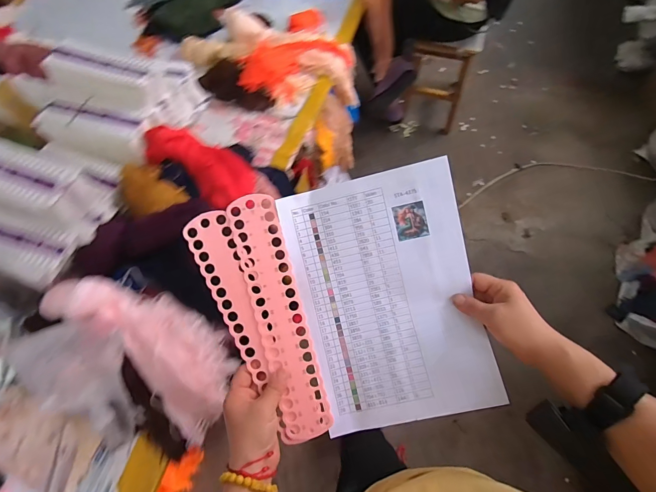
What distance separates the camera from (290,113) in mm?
937

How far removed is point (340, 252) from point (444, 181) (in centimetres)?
14.8

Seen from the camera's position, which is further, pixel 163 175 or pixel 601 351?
pixel 601 351

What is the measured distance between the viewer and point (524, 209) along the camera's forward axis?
159.7cm

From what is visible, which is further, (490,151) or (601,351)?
(490,151)

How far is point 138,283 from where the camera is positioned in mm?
654

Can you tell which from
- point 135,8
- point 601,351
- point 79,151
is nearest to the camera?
point 79,151

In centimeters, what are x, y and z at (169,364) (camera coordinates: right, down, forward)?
(-26.7, 20.0, 58.9)

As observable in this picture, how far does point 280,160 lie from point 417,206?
53.6 cm

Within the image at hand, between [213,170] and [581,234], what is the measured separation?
1584 millimetres

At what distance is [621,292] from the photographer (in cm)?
139.5

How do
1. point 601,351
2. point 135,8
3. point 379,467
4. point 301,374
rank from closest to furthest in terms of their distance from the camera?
point 301,374 → point 379,467 → point 135,8 → point 601,351

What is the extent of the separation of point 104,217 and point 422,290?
64.5 cm

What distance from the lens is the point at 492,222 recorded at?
1617 mm

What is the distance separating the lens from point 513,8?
222.5cm

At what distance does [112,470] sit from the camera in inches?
23.94

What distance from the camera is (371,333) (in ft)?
1.417

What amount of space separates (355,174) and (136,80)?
106.3 centimetres

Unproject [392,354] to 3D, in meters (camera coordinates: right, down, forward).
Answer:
(0.078, 0.132, 0.424)

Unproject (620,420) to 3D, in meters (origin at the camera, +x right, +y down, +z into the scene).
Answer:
(0.265, 0.159, 0.316)

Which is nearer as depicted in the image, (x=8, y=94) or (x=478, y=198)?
(x=8, y=94)

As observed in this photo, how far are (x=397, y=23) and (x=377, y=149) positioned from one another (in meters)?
0.509

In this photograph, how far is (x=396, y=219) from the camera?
41.5 cm
